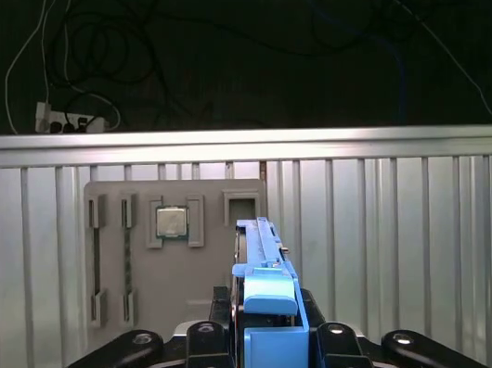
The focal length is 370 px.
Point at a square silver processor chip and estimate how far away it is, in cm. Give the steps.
Position in the image: (172, 218)
Edges: (157, 222), (187, 222)
Apparent size = 187 - 157 = 30 px
True size ≈ 3.3 cm
Distance from the camera = focal length · true size / apparent size = 370 · 3.3 / 30 = 40.7 cm
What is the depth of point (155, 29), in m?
1.26
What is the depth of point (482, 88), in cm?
132.1
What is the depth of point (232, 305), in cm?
13.1
